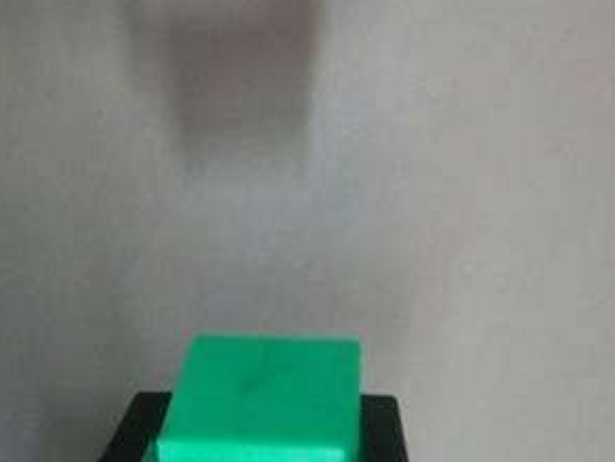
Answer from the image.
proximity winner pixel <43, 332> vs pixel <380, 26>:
pixel <380, 26>
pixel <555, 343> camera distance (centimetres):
28.7
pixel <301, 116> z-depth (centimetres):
23.8
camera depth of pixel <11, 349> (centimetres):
27.8
